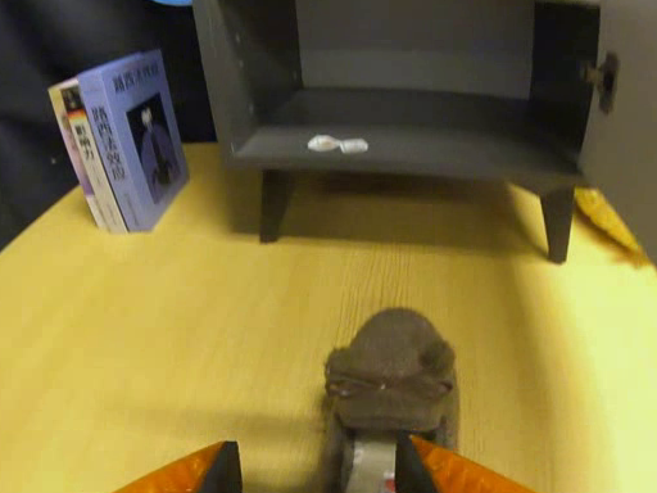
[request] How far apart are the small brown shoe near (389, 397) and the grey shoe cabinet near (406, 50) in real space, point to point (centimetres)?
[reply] 57.6 centimetres
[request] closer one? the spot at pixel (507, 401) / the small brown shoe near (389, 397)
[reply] The small brown shoe near (389, 397)
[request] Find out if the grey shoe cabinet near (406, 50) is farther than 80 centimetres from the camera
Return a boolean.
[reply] False
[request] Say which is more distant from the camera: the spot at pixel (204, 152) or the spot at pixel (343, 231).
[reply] The spot at pixel (204, 152)
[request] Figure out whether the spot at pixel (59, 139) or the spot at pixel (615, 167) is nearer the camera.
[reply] The spot at pixel (615, 167)
